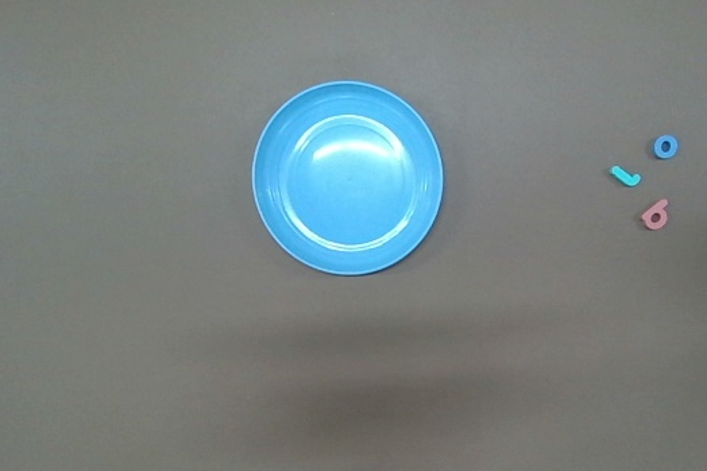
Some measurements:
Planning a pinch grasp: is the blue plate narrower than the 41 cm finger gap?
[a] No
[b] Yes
b
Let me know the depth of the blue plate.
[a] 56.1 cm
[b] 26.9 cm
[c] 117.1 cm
a
